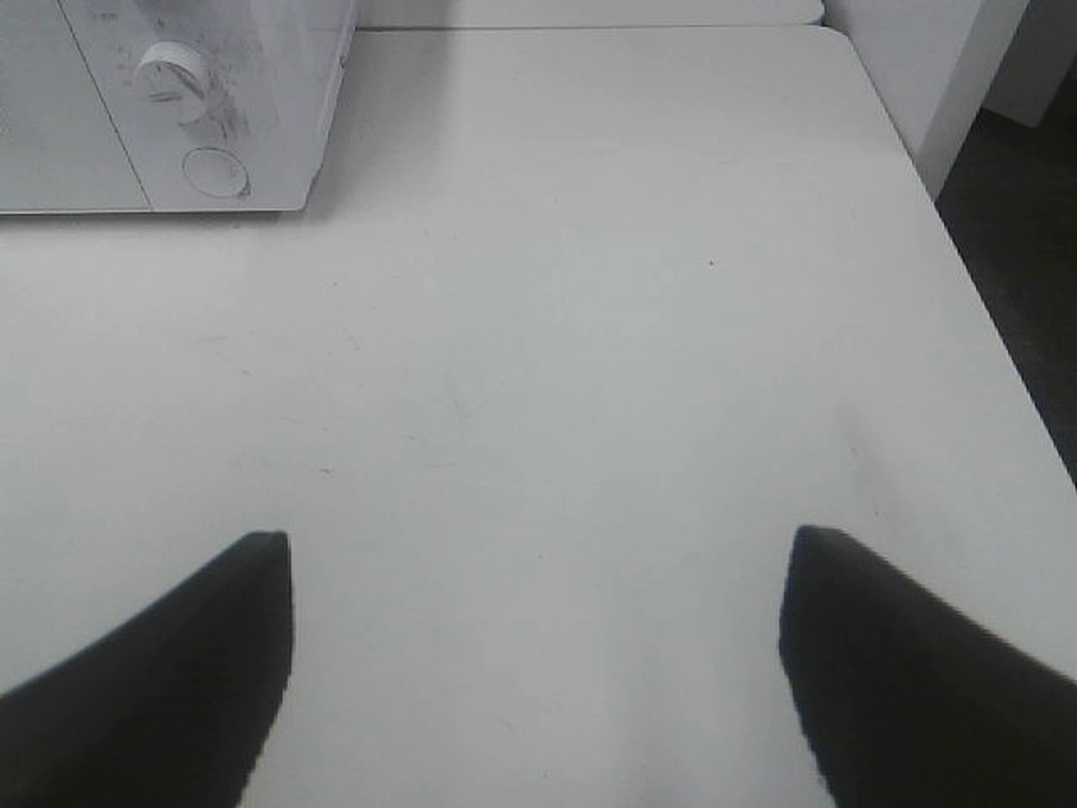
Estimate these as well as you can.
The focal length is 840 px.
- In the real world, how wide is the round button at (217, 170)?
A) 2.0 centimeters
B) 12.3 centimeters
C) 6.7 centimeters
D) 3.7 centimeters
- D
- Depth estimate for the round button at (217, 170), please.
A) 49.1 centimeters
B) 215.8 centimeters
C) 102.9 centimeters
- A
